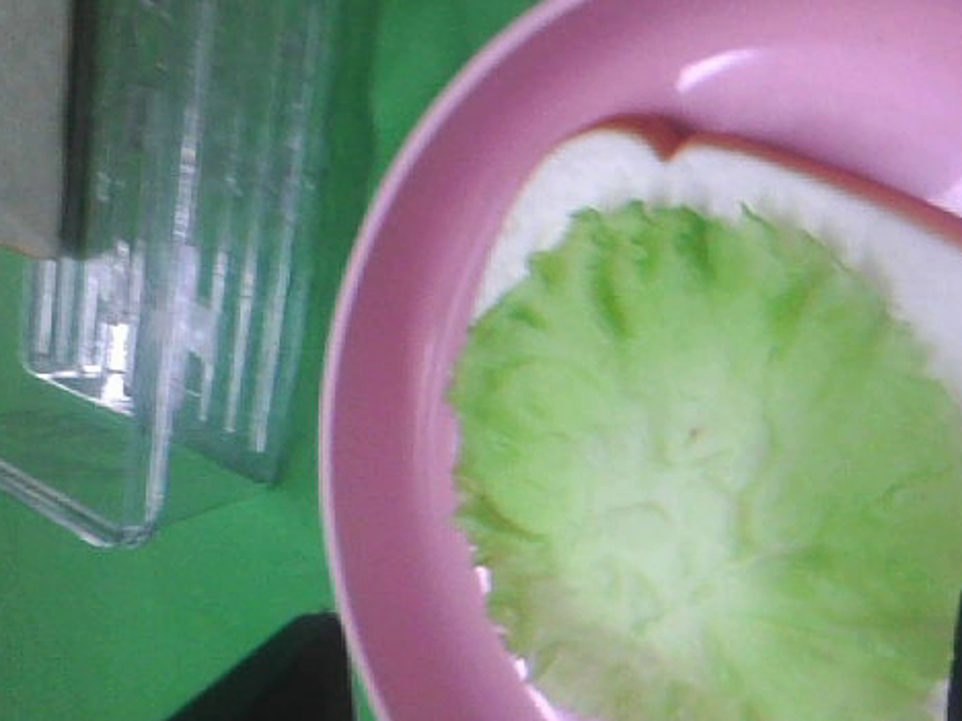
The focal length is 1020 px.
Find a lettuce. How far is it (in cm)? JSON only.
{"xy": [728, 510], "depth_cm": 18.9}
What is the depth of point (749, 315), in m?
0.18
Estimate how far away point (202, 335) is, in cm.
29.1
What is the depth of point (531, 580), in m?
0.22
